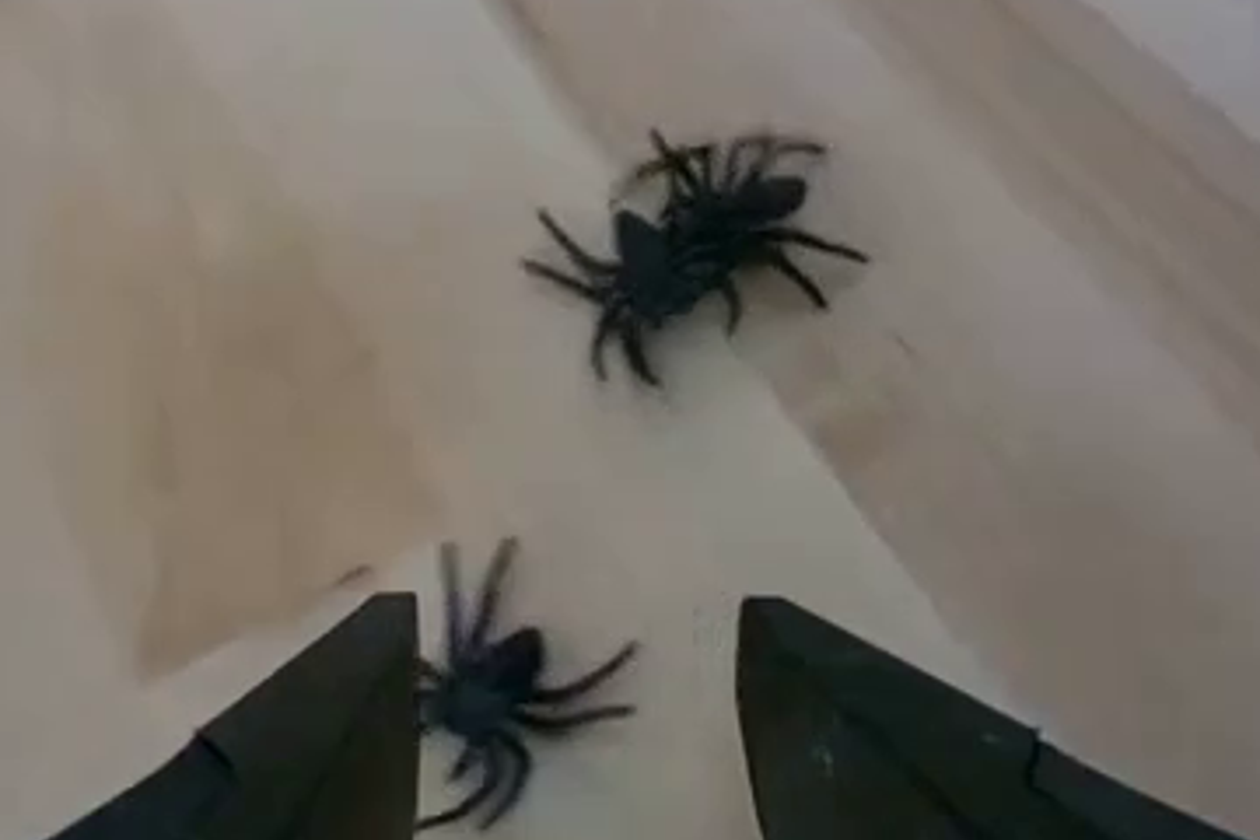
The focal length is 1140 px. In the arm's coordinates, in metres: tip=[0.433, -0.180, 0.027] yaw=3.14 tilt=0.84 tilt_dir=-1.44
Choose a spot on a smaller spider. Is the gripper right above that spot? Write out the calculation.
Smaller spider: at (509, 680)
Spot straight below the gripper: (599, 712)
Offset right in the picture ≈ -0.011 m
Offset up in the picture ≈ 0.004 m
Picture right, in the arm's axes = (cos(yaw), sin(yaw)) = (cos(3.14), sin(3.14)) = (-1.000, 0.002)
Picture up, in the arm's axes = (-sin(yaw), cos(yaw)) = (-0.002, -1.000)
Move = offset right × picture right + offset up × picture up = -0.011 × (-1.000, 0.002) + 0.004 × (-0.002, -1.000) = (0.011, -0.004) m
Target = tip + move = (0.433, -0.180) + (0.011, -0.004) = (0.444, -0.184) m
Distance to move = √(0.011² + (-0.004)²) = 0.012 m
Lined up (within 0.02 m)? 0.012 < 0.02, so yes
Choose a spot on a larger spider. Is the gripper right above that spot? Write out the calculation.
Larger spider: at (698, 236)
Spot straight below the gripper: (599, 712)
Offset right in the picture ≈ 0.017 m
Offset up in the picture ≈ 0.062 m
Picture right, in the arm's axes = (cos(yaw), sin(yaw)) = (cos(3.14), sin(3.14)) = (-1.000, 0.002)
Picture up, in the arm's axes = (-sin(yaw), cos(yaw)) = (-0.002, -1.000)
Move = offset right × picture right + offset up × picture up = 0.017 × (-1.000, 0.002) + 0.062 × (-0.002, -1.000) = (-0.017, -0.062) m
Target = tip + move = (0.433, -0.180) + (-0.017, -0.062) = (0.416, -0.242) m
Distance to move = √((-0.017)² + (-0.062)²) = 0.064 m
Lined up (within 0.02 m)? 0.064 ≥ 0.02, so no
